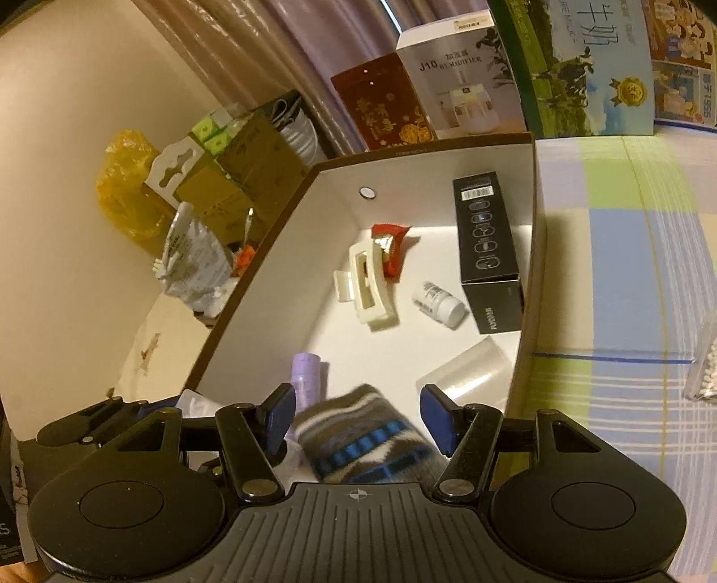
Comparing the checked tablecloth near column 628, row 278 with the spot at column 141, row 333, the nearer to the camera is the checked tablecloth near column 628, row 278.
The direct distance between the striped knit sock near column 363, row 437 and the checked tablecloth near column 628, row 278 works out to 28.1 centimeters.
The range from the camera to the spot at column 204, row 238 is 97.7 centimeters.
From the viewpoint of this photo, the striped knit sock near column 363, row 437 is 25.7 centimeters away.
